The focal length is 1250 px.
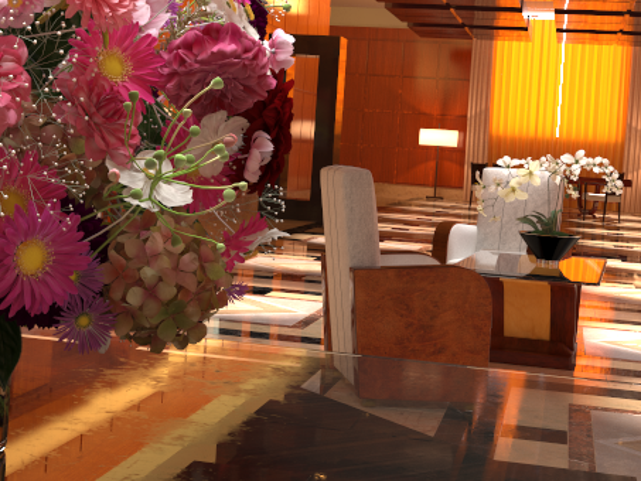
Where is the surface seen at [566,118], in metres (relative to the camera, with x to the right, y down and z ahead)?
(5.33, -2.67, 27.39)

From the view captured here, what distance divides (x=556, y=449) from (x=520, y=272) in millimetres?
4843

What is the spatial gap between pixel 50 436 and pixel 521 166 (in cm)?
2684

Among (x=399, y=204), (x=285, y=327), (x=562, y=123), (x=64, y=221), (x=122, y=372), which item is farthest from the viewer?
(x=562, y=123)

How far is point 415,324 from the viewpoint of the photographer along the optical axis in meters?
4.98

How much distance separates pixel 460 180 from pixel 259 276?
18688 millimetres

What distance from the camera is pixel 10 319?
3.30 ft

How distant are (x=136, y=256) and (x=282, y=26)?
1752 cm

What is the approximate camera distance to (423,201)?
25.8 meters

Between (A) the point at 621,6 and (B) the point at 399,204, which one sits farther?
(B) the point at 399,204

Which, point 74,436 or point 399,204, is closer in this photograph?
point 74,436

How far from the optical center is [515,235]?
827cm

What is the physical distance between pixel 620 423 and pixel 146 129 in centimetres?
67

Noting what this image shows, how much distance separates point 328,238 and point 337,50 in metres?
11.5

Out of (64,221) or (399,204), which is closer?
(64,221)

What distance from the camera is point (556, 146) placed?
27543 mm

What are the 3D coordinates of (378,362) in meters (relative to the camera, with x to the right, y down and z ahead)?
(0.08, 0.17, 1.81)

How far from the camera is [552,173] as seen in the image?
677cm

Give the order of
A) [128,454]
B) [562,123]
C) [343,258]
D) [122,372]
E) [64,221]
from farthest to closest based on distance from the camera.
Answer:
1. [562,123]
2. [343,258]
3. [122,372]
4. [128,454]
5. [64,221]

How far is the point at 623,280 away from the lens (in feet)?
37.4

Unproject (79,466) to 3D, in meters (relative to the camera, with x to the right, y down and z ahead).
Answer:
(-0.22, 0.21, 1.15)

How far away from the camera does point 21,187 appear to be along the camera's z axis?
0.97m

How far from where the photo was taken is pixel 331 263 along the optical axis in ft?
17.7
